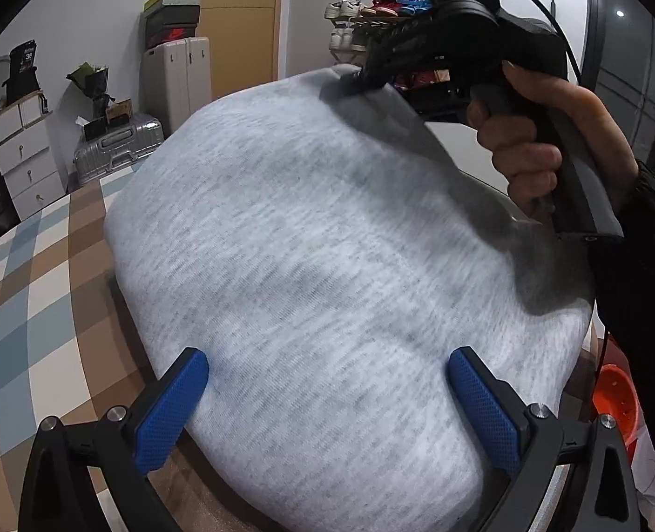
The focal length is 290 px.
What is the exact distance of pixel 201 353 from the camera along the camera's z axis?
10.2cm

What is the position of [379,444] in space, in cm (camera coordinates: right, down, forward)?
(1.7, 5.9, 8.0)

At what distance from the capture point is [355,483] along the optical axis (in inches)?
2.88

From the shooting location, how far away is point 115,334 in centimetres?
17.3

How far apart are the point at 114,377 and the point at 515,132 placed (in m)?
0.290

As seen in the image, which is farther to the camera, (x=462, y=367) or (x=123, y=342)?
(x=123, y=342)

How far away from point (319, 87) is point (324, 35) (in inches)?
81.81

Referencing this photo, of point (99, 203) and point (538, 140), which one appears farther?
point (99, 203)

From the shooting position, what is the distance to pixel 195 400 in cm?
9.1

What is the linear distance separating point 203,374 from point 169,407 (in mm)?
26

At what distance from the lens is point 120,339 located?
171 millimetres

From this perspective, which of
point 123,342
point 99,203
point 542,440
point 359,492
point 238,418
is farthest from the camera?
point 99,203

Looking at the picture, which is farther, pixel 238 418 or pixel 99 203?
pixel 99 203

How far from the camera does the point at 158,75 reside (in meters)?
1.116

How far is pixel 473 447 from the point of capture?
0.248 ft

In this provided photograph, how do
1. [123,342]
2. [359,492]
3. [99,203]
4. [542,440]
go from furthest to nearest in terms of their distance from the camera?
[99,203], [123,342], [359,492], [542,440]

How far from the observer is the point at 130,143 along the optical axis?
101.0 cm

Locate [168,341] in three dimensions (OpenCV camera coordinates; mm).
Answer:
(-76, 36, 118)

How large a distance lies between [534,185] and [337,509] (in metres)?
0.171

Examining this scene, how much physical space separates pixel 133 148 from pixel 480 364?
147.0 cm

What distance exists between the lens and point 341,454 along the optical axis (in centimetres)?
7.9

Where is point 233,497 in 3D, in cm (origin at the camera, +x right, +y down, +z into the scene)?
(-4.9, 12.0, 10.7)

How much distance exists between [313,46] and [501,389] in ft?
7.706
